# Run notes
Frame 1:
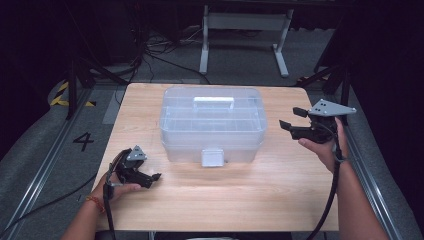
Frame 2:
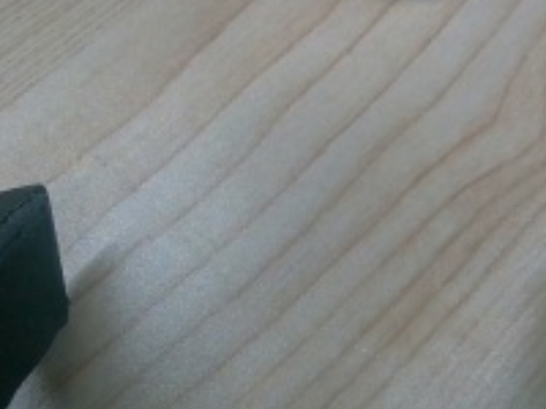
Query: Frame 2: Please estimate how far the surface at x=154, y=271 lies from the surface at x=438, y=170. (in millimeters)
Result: 53 mm
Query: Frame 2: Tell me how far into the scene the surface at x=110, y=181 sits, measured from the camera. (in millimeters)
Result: 108 mm
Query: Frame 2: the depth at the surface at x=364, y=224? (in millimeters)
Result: 102 mm
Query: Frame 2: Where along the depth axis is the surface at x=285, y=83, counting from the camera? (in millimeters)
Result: 114 mm
